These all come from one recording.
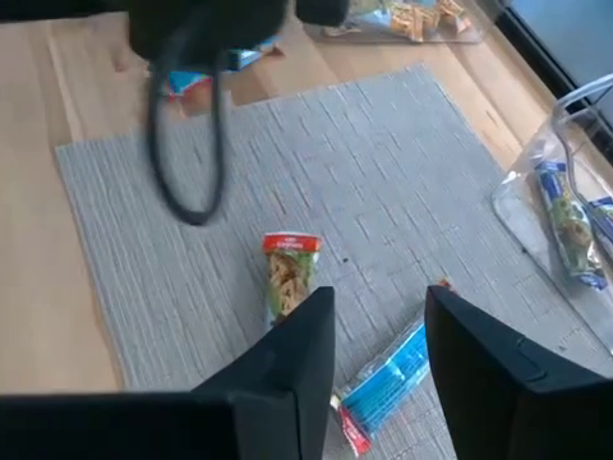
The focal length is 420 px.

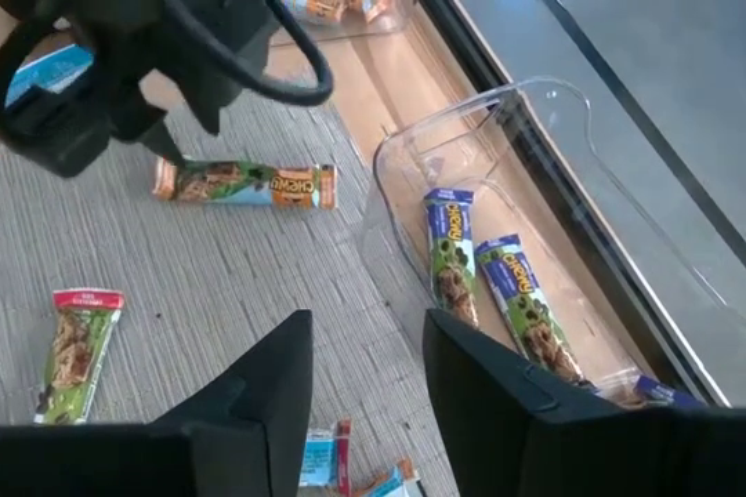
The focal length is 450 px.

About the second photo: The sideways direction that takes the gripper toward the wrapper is left.
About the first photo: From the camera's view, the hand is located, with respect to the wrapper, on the left.
